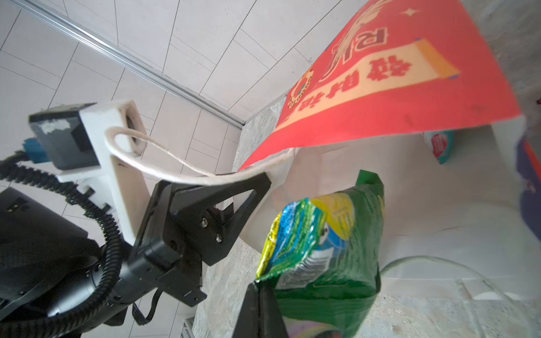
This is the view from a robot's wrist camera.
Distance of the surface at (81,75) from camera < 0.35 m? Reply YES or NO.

NO

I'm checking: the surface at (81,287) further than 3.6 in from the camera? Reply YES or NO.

YES

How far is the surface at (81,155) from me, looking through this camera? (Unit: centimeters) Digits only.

12.2

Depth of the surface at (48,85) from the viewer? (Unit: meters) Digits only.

0.525

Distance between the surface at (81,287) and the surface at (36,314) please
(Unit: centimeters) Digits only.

3.2

